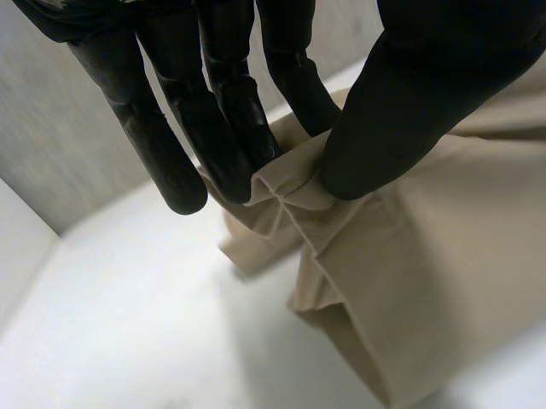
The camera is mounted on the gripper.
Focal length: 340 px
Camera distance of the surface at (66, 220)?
Around 0.702 m
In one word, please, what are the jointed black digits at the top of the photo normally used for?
Grasping
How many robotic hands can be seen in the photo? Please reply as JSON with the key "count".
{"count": 1}
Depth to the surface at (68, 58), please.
Around 0.599 m
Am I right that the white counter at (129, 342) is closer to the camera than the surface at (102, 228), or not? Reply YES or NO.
YES
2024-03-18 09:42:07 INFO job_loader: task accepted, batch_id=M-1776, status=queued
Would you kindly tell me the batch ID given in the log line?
The batch ID is M-1776.
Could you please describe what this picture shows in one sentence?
A black robotic hand is gripping a piece of tan fabric above a white surface, with a blurry grey background behind it.
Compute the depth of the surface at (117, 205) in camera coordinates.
Around 0.674 m
